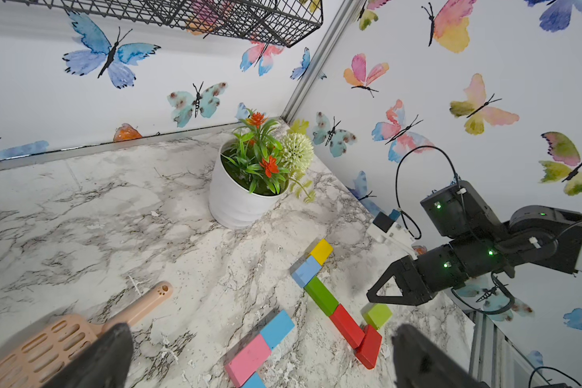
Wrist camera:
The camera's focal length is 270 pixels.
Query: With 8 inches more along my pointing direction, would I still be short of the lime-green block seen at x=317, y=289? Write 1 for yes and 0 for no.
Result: 1
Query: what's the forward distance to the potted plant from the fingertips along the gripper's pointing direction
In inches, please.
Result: 11.8 inches
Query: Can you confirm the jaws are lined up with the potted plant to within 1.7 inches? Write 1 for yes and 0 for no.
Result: 0
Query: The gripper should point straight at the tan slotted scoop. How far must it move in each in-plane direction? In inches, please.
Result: left: 9.2 inches, then down: 6.9 inches
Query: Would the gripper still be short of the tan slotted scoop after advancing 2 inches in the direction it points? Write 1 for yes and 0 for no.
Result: 1
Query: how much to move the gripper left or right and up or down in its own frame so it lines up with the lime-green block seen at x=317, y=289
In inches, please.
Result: right: 3.9 inches, then down: 11.1 inches
